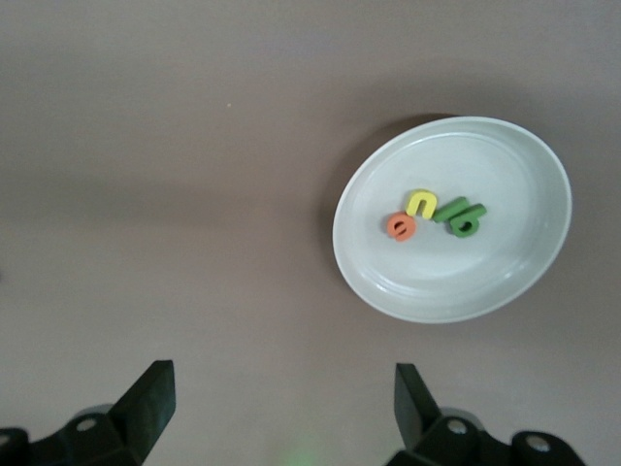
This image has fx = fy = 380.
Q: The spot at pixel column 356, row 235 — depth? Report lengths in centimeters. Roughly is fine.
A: ~34 cm
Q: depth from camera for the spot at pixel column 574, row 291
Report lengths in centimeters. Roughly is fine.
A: ~37 cm
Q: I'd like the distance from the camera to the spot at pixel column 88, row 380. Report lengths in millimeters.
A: ~461 mm
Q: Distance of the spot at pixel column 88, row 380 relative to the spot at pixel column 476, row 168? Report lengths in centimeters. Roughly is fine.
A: ~50 cm
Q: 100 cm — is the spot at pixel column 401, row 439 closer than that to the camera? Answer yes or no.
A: yes
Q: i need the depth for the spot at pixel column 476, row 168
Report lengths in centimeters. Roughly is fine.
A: ~31 cm
